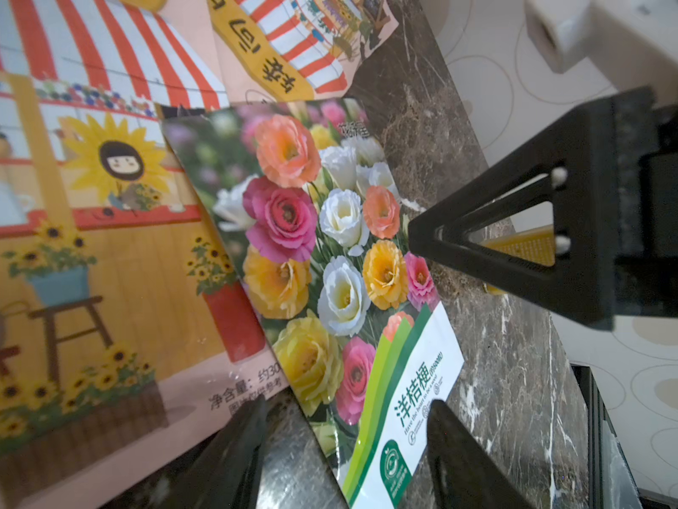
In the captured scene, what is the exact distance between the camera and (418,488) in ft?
0.47

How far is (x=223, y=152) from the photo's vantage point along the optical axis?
105mm

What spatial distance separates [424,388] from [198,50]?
0.18 metres

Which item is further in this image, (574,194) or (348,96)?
(348,96)

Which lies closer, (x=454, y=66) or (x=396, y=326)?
(x=396, y=326)

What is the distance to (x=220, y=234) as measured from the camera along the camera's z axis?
0.10 metres

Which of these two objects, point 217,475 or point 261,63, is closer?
point 217,475

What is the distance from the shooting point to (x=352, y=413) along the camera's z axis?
0.409ft

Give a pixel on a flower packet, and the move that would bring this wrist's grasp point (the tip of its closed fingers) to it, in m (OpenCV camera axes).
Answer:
(336,273), offset (-0.002, -0.042, 0.035)

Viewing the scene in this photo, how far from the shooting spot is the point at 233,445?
0.07 meters

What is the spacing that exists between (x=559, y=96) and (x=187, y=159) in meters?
0.37

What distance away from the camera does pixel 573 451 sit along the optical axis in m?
0.31

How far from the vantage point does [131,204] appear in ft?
0.28

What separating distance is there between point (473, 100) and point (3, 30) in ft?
1.25

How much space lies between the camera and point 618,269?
9.5cm

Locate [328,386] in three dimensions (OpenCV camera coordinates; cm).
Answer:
(-0.4, 5.1, 11.8)

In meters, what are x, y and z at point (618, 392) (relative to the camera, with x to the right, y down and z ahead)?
(0.423, 0.196, 0.425)

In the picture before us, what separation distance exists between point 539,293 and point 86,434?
0.14 m
